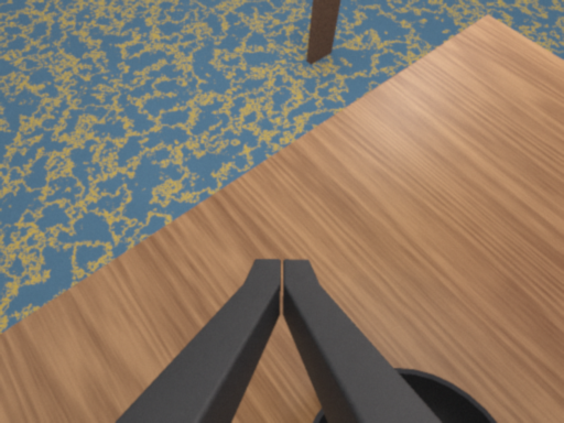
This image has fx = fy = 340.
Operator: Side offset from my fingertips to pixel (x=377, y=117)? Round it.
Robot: For pixel (x=377, y=117): 0.10m to the right.
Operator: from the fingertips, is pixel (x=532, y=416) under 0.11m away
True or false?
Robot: False.
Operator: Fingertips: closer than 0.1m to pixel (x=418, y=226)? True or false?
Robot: False.
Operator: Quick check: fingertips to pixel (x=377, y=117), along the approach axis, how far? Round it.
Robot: Roughly 0.27m.
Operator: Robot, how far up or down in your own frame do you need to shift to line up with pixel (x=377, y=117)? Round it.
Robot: That's 0.06m up, gripper frame.
